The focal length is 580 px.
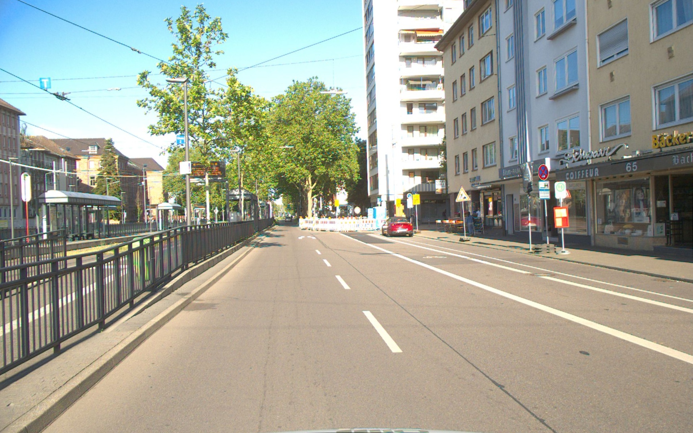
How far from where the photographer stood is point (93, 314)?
24.1 feet

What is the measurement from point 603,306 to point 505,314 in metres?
2.32

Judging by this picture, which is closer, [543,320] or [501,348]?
[501,348]

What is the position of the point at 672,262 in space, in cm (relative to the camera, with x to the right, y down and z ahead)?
(939, 138, 1708)

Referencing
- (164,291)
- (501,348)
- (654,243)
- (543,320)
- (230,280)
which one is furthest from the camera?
(654,243)

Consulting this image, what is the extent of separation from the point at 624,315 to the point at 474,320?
8.03 feet

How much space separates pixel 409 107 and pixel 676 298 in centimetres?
6787

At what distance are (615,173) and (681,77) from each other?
3.56m

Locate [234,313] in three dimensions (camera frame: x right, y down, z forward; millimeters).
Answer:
(-1893, 1535, 9337)

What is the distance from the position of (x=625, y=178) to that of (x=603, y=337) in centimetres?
1689

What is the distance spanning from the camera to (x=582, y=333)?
25.6 feet

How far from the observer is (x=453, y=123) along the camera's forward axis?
4552cm

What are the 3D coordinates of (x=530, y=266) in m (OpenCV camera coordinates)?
(5.52, 1.58, 18.03)

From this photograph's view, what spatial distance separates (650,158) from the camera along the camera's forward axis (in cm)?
1848

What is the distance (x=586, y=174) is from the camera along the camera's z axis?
73.0 feet

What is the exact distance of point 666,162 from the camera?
1771 centimetres

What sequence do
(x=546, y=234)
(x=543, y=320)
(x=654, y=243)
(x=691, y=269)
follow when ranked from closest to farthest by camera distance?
(x=543, y=320), (x=691, y=269), (x=654, y=243), (x=546, y=234)

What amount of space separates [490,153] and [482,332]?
1238 inches

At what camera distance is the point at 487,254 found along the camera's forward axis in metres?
23.2

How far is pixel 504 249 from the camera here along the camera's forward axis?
2599cm

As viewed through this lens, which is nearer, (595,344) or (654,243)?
(595,344)

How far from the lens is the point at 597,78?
2415cm

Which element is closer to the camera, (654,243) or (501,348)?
(501,348)
